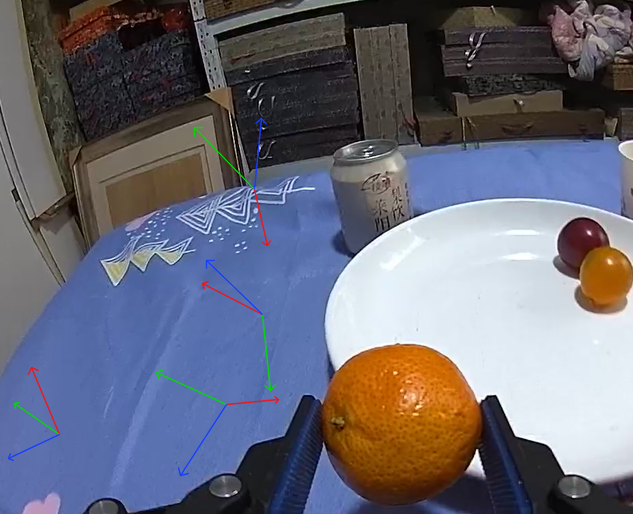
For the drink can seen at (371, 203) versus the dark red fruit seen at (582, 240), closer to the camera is the dark red fruit.
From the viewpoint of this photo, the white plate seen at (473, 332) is 24.3 cm away.
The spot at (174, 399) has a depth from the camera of 26.6 cm.
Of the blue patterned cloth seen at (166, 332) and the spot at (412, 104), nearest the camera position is the blue patterned cloth seen at (166, 332).
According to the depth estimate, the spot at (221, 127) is 121.5 cm from the camera.
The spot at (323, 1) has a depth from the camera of 106.4 cm.
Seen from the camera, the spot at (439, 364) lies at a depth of 10.6 cm.
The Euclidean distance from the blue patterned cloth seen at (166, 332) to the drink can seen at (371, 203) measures 20.0 cm.
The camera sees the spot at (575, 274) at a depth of 26.3 cm.
